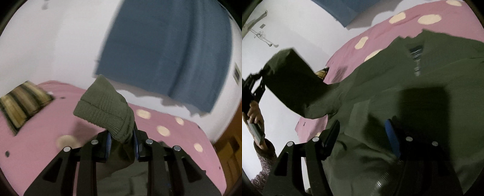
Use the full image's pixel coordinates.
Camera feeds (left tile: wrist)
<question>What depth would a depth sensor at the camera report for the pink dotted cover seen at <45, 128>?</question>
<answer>From the viewpoint of this photo, the pink dotted cover seen at <45, 128> is 33.1 cm away.</answer>
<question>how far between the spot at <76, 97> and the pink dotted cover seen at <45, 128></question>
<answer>The actual distance between the spot at <76, 97> and the pink dotted cover seen at <45, 128> is close to 33.7 cm.</answer>
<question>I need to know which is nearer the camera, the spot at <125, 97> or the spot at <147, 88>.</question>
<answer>Checking the spot at <125, 97> against the spot at <147, 88>, the one with less depth is the spot at <147, 88>.</answer>
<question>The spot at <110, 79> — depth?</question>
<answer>Seen from the camera, the spot at <110, 79> lies at a depth of 86.3 cm.</answer>
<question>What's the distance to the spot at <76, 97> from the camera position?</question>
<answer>Measured from the camera, the spot at <76, 97> is 62.2 cm away.</answer>
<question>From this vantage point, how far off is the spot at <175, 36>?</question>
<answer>Looking through the camera, the spot at <175, 36> is about 57.0 cm away.</answer>
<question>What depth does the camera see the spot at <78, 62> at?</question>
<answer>The spot at <78, 62> is at a depth of 79.6 cm.</answer>
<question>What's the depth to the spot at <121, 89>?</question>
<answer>The spot at <121, 89> sits 90.1 cm from the camera.</answer>
